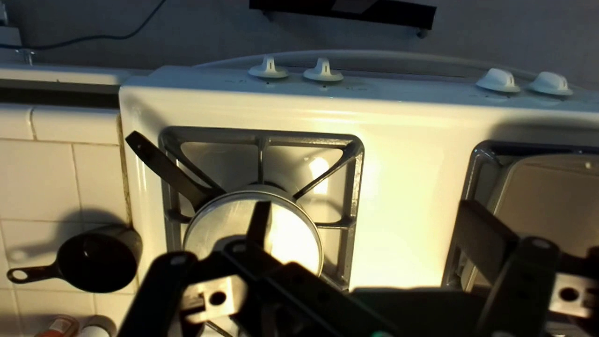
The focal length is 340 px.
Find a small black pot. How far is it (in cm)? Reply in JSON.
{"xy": [98, 262], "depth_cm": 46.8}
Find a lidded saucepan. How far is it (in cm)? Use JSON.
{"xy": [295, 234], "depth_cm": 37.4}
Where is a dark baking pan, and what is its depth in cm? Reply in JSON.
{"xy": [551, 201], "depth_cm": 43.2}
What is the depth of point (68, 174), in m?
0.445
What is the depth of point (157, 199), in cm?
46.4
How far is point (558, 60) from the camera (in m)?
1.351
